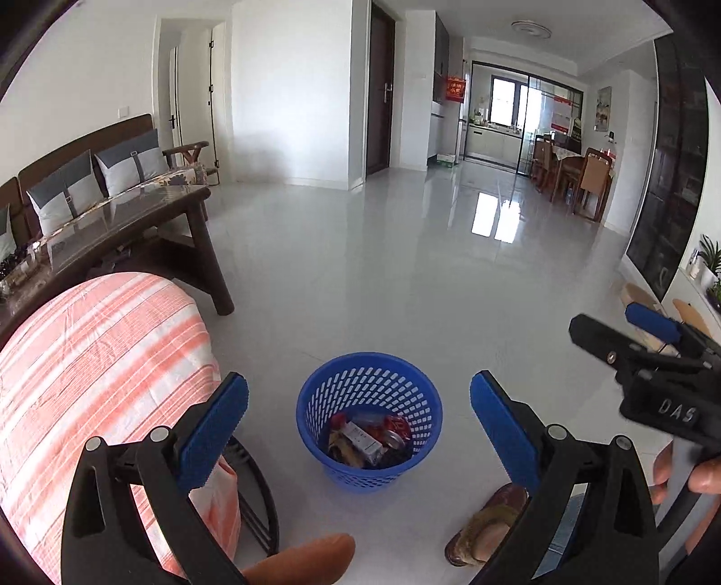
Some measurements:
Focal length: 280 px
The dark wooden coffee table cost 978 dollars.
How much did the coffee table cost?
978 dollars

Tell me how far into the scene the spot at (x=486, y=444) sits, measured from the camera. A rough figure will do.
Somewhere near 64 centimeters.

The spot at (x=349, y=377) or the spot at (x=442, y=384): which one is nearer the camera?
It looks like the spot at (x=349, y=377) is nearer.

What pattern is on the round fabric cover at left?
Pink and white stripes

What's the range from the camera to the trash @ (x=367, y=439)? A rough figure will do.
57 centimeters or so.

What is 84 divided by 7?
84 divided by 7 is 12.

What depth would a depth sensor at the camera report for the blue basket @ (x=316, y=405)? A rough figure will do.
It's roughly 54 centimeters from the lens.

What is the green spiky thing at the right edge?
A potted plant

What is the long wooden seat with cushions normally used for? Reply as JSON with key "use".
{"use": "sitting"}

